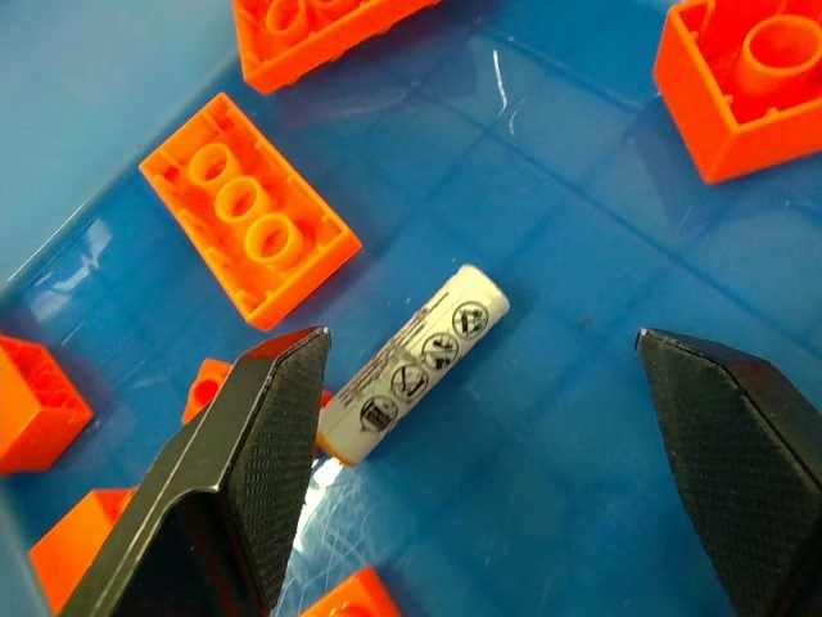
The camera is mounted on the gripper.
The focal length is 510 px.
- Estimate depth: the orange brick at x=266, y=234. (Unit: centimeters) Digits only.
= 13.0
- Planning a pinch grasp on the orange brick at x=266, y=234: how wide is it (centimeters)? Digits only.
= 3.1
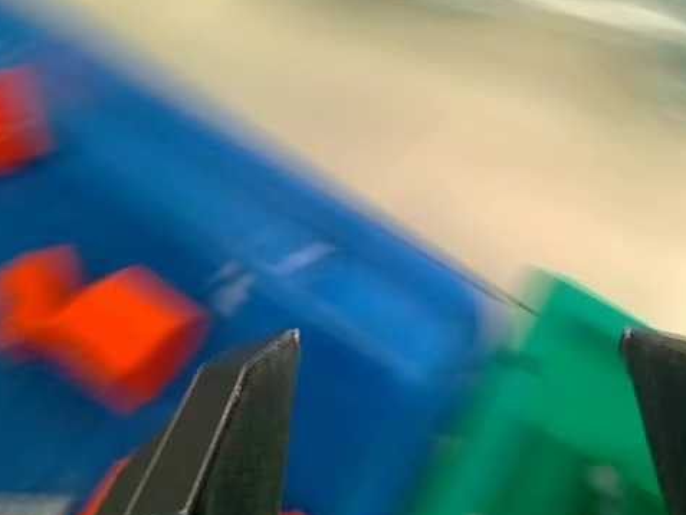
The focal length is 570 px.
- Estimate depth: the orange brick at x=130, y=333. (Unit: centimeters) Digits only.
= 19.0
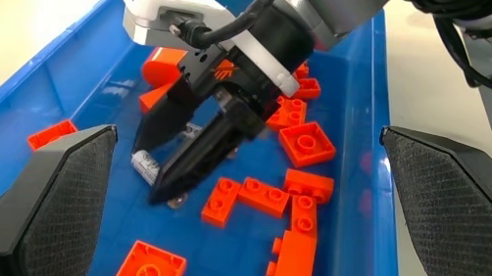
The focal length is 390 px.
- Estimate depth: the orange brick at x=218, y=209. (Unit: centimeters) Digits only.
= 22.8
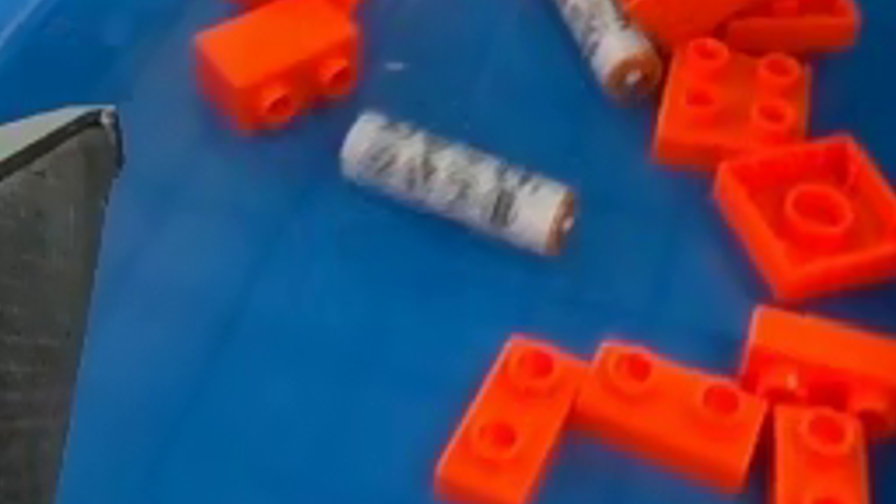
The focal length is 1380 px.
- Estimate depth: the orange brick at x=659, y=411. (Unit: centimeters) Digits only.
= 22.8
